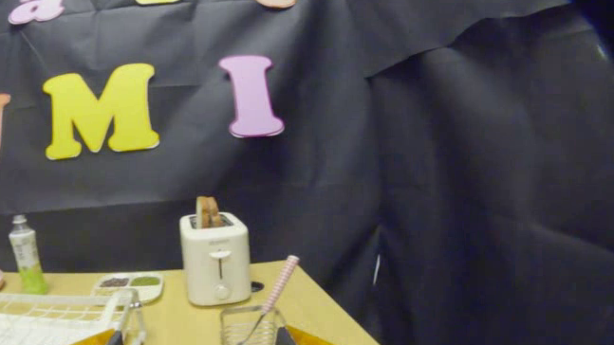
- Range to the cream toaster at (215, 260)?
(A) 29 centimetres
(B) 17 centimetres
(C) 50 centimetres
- C
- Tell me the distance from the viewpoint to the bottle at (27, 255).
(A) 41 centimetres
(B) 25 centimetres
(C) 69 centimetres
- A
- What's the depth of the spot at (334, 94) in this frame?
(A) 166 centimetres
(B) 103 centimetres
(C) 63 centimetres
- B
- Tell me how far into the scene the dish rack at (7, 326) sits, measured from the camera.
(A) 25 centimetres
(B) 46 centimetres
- A
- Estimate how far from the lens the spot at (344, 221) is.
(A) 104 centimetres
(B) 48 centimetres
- A
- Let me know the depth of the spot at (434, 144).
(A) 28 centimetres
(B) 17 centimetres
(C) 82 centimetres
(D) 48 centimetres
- C
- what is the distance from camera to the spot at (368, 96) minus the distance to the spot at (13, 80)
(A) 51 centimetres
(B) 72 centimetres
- A
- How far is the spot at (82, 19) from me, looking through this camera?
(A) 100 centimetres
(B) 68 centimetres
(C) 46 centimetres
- B
